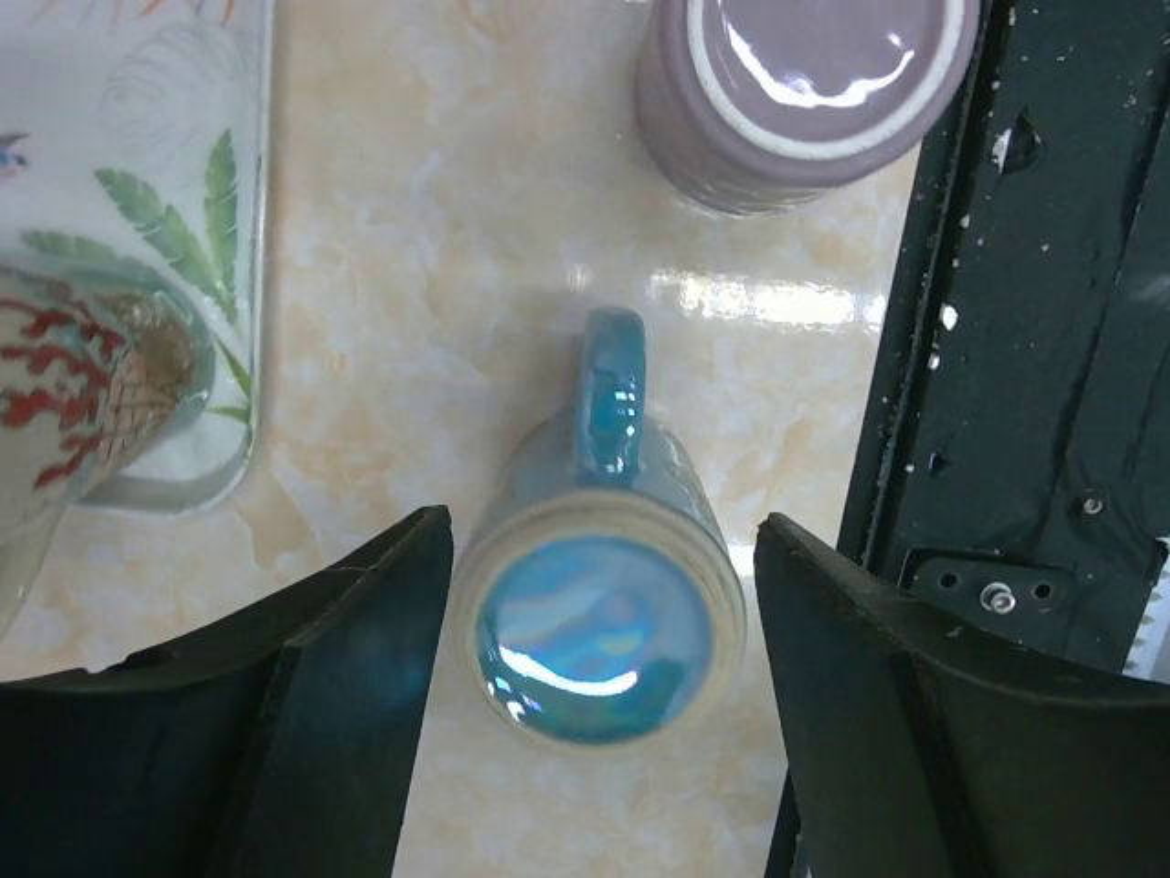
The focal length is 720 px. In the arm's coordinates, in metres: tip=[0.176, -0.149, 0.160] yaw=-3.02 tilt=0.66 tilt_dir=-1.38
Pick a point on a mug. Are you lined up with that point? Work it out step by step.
Mug: at (598, 599)
Spot straight below the gripper: (608, 480)
Gap right in the image ≈ -0.003 m
Gap up in the image ≈ -0.032 m
Image right, in the arm's axes = (cos(yaw), sin(yaw)) = (cos(-3.02), sin(-3.02)) = (-0.993, -0.121)
Image up, in the arm's axes = (-sin(yaw), cos(yaw)) = (0.121, -0.993)
Move = gap right * image right + gap up * image up = -0.003 * (-0.993, -0.121) + (-0.032) * (0.121, -0.993) = (-0.001, 0.032) m
Target = tip + move = (0.176, -0.149) + (-0.001, 0.032) = (0.175, -0.117) m
Distance to move = sqrt((-0.001)^2 + 0.032^2) = 0.032 m
Lined up (within 0.02 m)? 0.032 >= 0.02, so no
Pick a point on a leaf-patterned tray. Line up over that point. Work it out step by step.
Leaf-patterned tray: at (132, 99)
Spot straight below the gripper: (608, 480)
Gap right in the image ≈ -0.182 m
Gap up in the image ≈ 0.119 m
Image right, in the arm's axes = (cos(yaw), sin(yaw)) = (cos(-3.02), sin(-3.02)) = (-0.993, -0.121)
Image up, in the arm's axes = (-sin(yaw), cos(yaw)) = (0.121, -0.993)
Move = gap right * image right + gap up * image up = -0.182 * (-0.993, -0.121) + 0.119 * (0.121, -0.993) = (0.195, -0.096) m
Target = tip + move = (0.176, -0.149) + (0.195, -0.096) = (0.371, -0.245) m
Distance to move = sqrt(0.195^2 + (-0.096)^2) = 0.217 m
Lined up before the move (within 0.02 m)? 0.217 >= 0.02, so no
